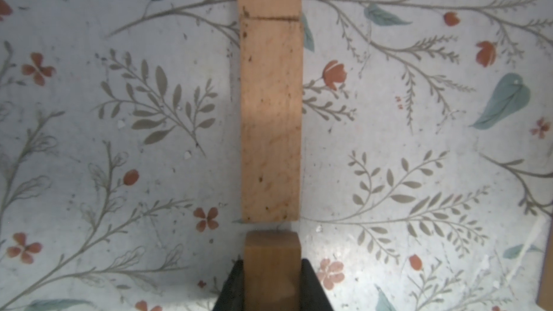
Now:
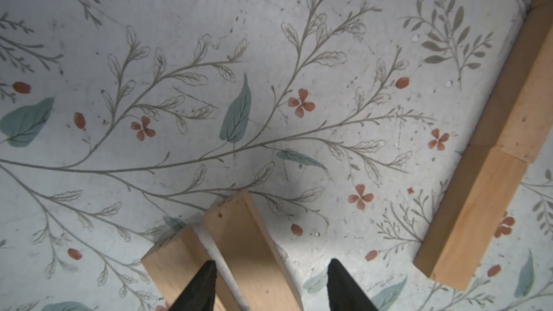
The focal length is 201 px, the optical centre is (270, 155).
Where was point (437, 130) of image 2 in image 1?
[199, 209]
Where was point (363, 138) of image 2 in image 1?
[117, 254]
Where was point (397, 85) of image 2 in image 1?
[126, 182]
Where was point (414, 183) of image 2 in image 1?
[202, 275]
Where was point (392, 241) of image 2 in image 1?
out of view
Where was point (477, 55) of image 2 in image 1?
[205, 110]
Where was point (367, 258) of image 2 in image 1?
out of view
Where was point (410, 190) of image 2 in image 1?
[201, 284]
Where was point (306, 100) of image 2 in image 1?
[28, 242]
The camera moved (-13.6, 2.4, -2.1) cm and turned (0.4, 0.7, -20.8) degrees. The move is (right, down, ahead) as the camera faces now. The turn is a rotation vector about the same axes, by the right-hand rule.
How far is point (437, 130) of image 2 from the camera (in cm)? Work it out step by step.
In image 1: (199, 209)
Lens distortion: small
Without the rotation = (199, 209) rotated by (-0.4, -0.7, 20.8) degrees = (181, 181)
Parallax in x = 181 - 437 = -256 px
Pixels from centre = 181 - 270 = -89 px
Depth = (focal length * move right - pixels from centre * move ahead) / parallax = (201 * (-13.6) - (-89) * (-2.1)) / (-256) = (-2733.6 - 186.9) / (-256) = -2920.5 / (-256) = 11.4 cm
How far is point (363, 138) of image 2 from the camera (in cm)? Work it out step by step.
In image 1: (117, 254)
Lens distortion: small, but non-square pixels can throw off triangulation
Depth by eye: about 11.3 cm
